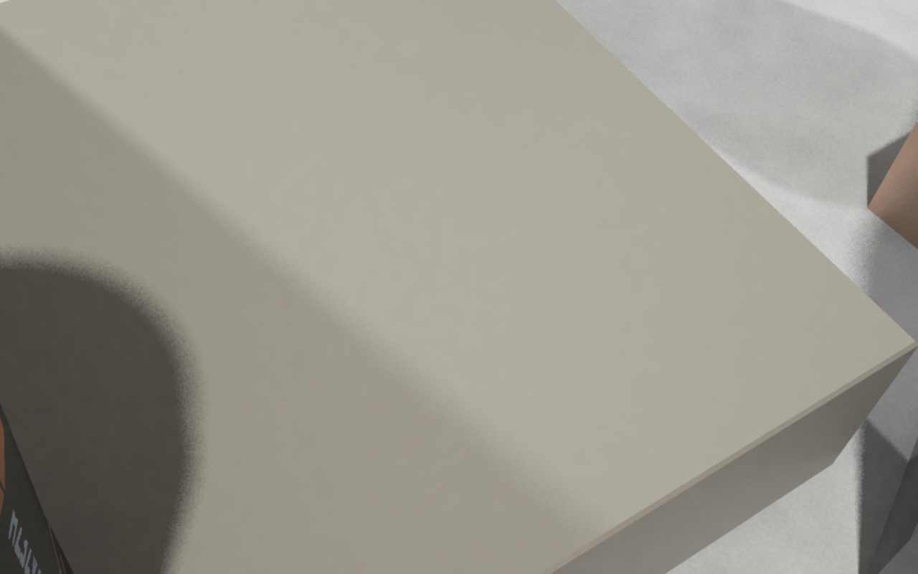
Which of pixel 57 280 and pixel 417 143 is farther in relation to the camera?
pixel 417 143

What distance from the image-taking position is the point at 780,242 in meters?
0.23

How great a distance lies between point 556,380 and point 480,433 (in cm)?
1.9

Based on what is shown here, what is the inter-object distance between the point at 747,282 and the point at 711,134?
11.0 centimetres

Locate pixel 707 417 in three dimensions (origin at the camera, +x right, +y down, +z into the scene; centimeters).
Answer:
(4.5, 2.4, 20.4)

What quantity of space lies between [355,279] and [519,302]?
32mm

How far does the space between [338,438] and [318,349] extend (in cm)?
1.9

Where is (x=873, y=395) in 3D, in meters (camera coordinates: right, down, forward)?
(0.085, 0.022, 0.230)

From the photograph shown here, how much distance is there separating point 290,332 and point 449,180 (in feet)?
0.17

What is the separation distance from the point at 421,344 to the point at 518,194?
0.04m

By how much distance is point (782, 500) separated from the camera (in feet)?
0.83

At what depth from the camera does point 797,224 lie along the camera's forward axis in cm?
30.6

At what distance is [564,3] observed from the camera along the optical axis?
35.6cm

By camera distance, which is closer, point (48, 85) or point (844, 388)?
point (844, 388)

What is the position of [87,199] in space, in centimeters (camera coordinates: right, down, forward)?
(-7.3, -1.7, 22.1)

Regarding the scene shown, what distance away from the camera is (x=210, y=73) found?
9.73 inches

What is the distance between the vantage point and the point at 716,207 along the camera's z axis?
0.780ft

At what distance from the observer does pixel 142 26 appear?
0.25 metres

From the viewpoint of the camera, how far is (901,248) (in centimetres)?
30.4

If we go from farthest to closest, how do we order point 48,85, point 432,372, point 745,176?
point 745,176 → point 48,85 → point 432,372

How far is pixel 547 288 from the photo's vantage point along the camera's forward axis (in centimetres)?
21.9

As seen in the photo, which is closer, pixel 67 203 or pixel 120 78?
pixel 67 203

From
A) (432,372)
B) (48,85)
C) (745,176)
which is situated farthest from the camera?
(745,176)
